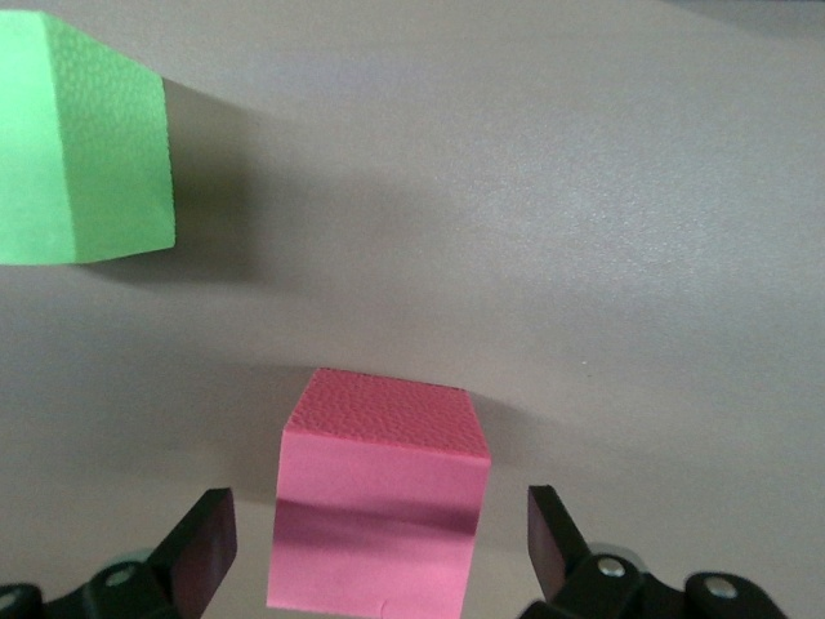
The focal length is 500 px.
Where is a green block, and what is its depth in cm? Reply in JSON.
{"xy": [84, 143], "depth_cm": 13.0}
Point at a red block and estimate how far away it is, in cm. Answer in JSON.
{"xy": [380, 508], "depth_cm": 14.5}
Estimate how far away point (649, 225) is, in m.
0.19
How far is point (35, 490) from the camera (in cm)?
20.7
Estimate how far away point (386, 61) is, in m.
0.17
